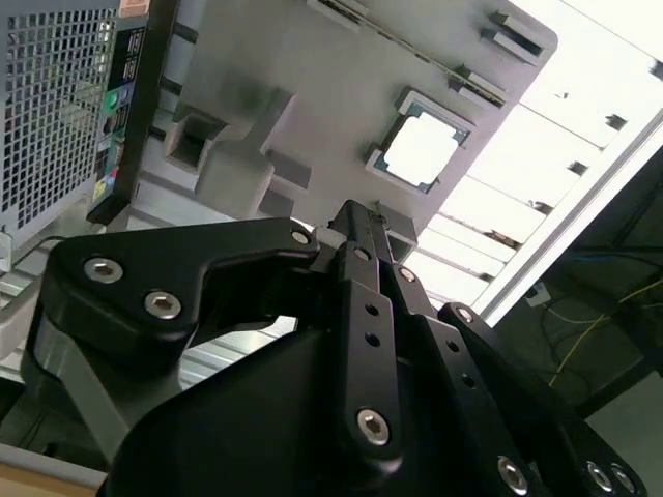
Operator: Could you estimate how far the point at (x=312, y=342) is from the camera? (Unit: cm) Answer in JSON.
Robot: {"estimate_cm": 8.6}
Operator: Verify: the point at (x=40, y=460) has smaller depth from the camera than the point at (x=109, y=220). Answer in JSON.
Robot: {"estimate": false}
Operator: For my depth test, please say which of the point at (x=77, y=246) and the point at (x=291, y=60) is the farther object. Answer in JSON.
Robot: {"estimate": "point at (x=291, y=60)"}
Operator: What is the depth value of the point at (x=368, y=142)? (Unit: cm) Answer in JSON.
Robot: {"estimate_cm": 30.9}
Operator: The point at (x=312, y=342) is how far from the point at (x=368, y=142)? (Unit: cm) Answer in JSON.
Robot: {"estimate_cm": 24.6}
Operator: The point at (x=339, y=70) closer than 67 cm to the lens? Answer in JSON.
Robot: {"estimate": true}
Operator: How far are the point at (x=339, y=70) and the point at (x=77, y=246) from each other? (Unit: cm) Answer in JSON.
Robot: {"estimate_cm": 24.9}
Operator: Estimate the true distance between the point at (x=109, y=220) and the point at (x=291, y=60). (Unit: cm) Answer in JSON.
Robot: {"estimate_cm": 17.8}
